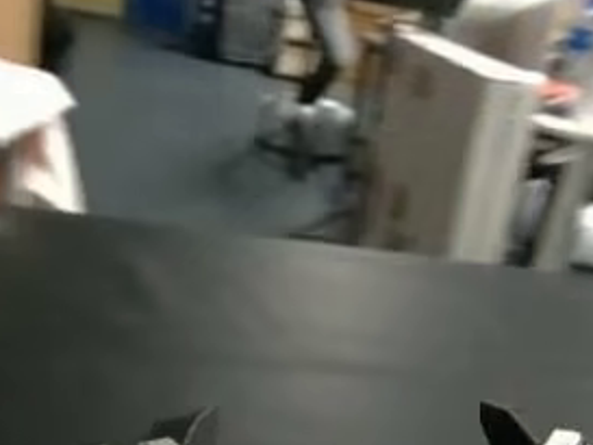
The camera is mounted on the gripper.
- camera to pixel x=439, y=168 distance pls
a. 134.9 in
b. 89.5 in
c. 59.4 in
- c.
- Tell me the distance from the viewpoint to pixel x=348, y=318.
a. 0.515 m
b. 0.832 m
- a.
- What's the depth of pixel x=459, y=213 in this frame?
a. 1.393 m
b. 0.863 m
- a.
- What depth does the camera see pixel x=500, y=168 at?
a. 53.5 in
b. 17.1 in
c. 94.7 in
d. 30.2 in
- a.
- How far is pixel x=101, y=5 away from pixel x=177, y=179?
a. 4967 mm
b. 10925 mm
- a.
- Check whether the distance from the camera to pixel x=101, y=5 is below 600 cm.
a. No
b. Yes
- a.
